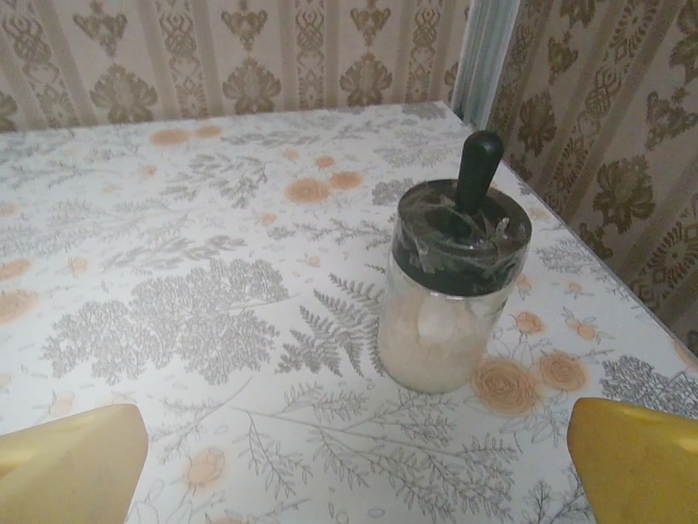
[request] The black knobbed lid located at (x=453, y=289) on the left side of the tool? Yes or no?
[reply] No
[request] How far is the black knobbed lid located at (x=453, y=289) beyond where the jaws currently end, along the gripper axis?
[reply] About 9.8 cm
